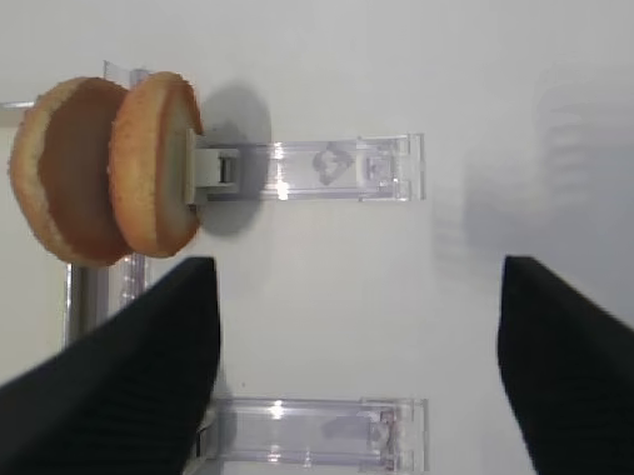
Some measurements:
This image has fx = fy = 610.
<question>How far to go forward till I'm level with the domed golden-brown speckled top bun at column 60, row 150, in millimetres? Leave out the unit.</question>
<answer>153</answer>
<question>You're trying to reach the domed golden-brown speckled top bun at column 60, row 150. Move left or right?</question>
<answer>left</answer>
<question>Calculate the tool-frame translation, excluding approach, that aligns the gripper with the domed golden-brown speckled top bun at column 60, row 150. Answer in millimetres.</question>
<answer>left 131, then down 23</answer>
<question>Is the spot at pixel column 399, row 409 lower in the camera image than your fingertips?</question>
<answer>yes</answer>
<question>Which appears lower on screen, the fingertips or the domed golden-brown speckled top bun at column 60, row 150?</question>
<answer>the fingertips</answer>
